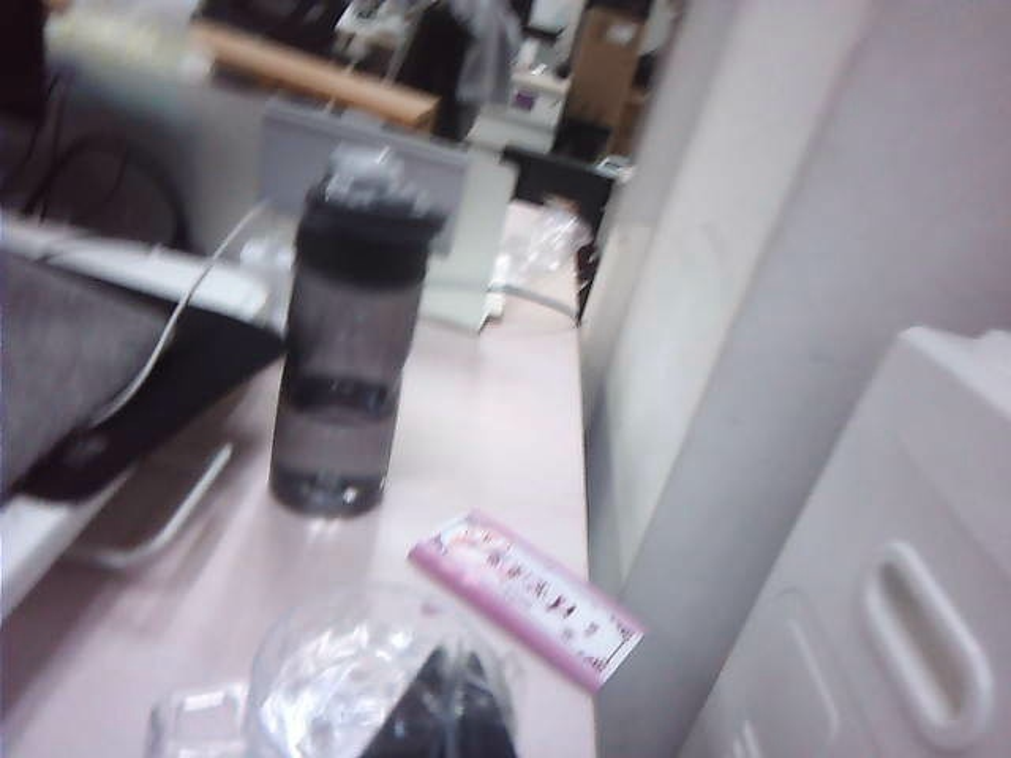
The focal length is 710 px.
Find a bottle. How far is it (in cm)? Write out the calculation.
Pixel: (370, 225)
Edges: (288, 317), (409, 344)
Size in pixels = sqrt((409 - 288)**2 + (344 - 317)**2) = 124 px
True size ~ 6.5 cm
Depth = focal length * true size / size in pixels = 710 * 6.5 / 124 = 37.2 cm
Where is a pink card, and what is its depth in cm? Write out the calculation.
Pixel: (559, 615)
Edges: (442, 529), (622, 661)
Size in pixels = sqrt((622 - 442)**2 + (661 - 529)**2) = 223 px
True size ~ 12.4 cm
Depth = focal length * true size / size in pixels = 710 * 12.4 / 223 = 39.5 cm
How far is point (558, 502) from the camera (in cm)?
47.7
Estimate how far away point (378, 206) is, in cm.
34.1
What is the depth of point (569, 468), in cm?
51.6
